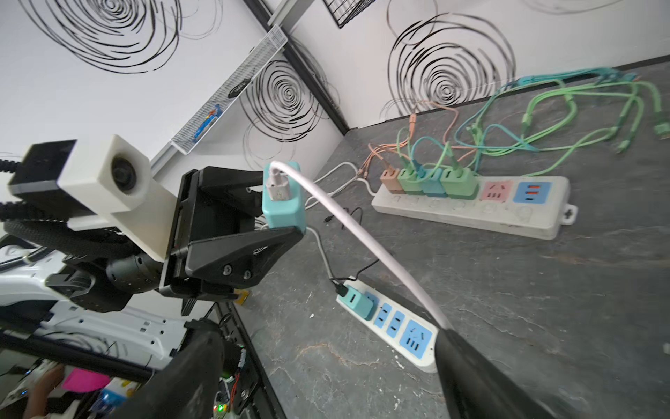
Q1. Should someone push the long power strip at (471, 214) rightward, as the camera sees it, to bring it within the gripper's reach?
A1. no

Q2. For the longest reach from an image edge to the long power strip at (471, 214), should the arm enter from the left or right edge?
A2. left

